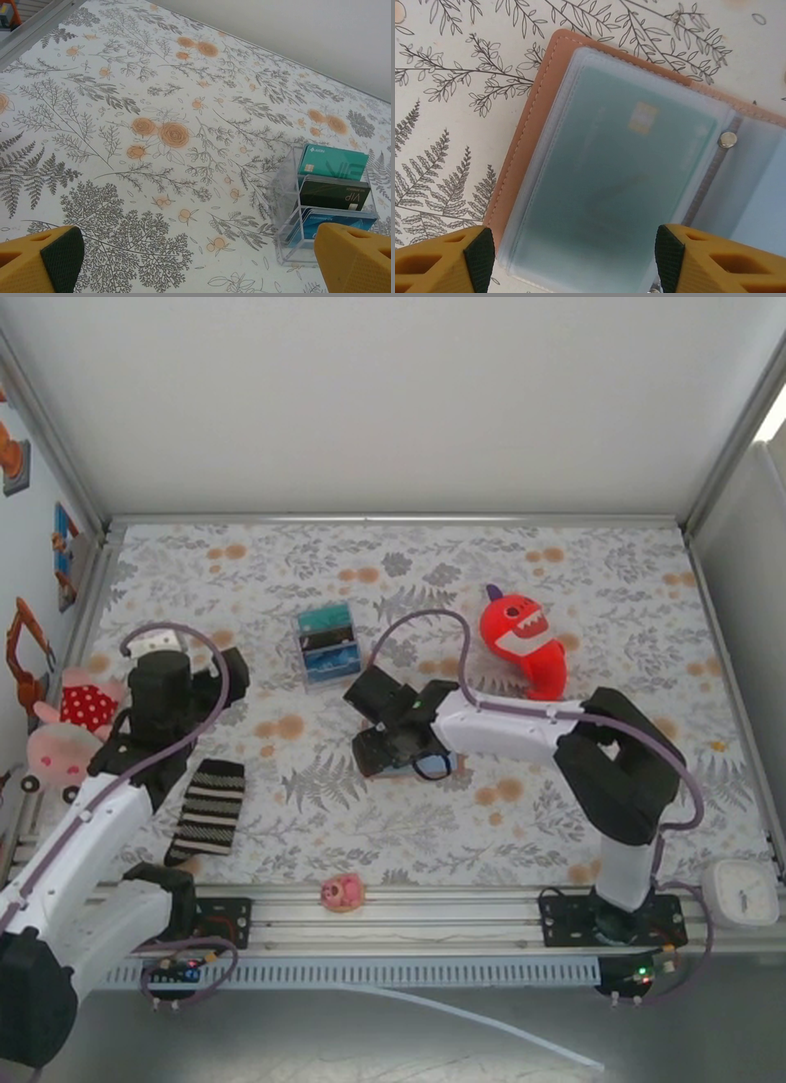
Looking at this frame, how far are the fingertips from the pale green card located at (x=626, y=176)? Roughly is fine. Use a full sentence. The gap between the jaw tips and the pale green card located at (x=626, y=176) is about 3cm.
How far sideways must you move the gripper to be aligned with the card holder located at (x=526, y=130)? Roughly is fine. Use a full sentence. The left/right displacement of the card holder located at (x=526, y=130) relative to the tool tip is 2cm left.
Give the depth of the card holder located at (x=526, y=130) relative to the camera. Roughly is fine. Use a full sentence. Measured from the camera, the card holder located at (x=526, y=130) is 11cm away.
